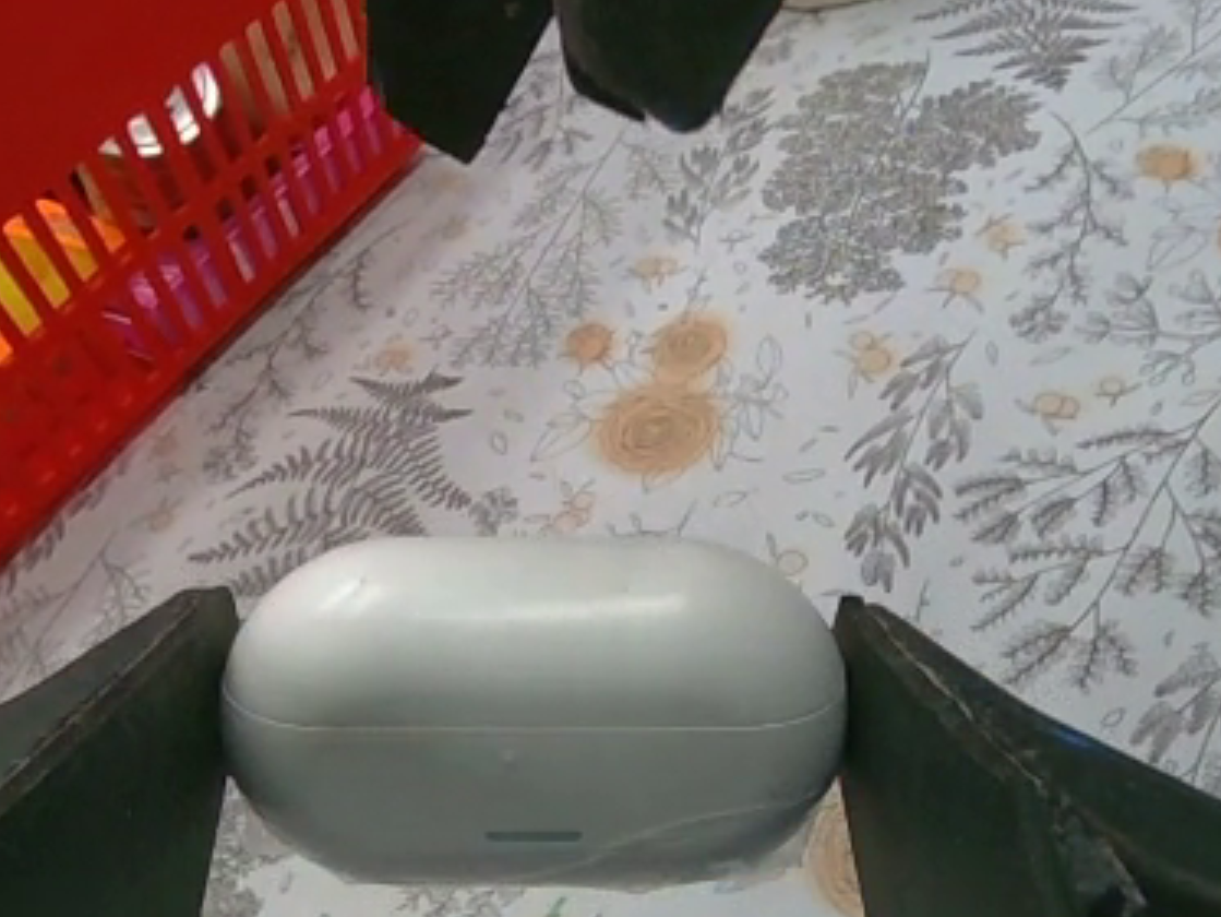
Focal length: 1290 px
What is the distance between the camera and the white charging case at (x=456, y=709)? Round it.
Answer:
5 in.
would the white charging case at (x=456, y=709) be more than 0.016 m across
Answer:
Yes.
